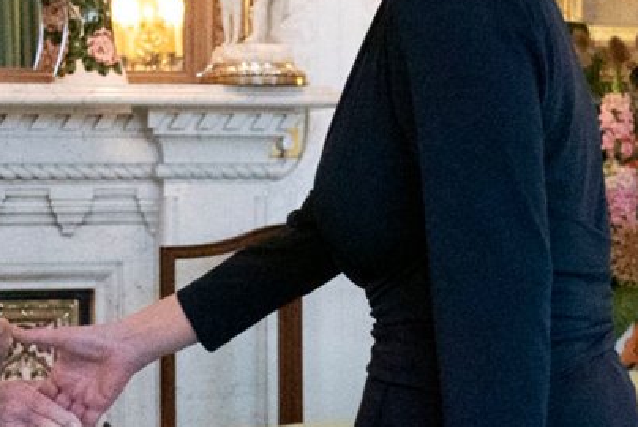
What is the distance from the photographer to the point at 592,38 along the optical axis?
485 centimetres

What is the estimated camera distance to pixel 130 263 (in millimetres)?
4442

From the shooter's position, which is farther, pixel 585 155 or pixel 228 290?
pixel 228 290

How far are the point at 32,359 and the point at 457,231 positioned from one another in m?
3.11

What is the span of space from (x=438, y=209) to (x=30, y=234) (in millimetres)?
2943

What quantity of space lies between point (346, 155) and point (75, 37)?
105 inches

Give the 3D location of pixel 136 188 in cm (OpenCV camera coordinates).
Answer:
(-45, -6, 441)

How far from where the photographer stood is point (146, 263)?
4.45 m

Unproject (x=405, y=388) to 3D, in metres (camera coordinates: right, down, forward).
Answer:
(0.08, 0.16, 1.62)

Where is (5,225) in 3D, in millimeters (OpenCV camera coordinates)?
(-767, 29, 4339)

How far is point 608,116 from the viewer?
4161 millimetres

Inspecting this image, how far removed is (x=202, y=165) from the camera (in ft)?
14.4

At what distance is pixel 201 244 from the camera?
4.28m

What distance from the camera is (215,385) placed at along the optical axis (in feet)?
14.6

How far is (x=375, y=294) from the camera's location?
1.69 m

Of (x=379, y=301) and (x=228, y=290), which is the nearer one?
(x=379, y=301)

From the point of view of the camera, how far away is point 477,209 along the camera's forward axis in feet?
4.99

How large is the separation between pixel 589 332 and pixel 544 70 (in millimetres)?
247

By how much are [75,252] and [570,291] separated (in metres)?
2.89

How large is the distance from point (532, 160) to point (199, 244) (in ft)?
9.20
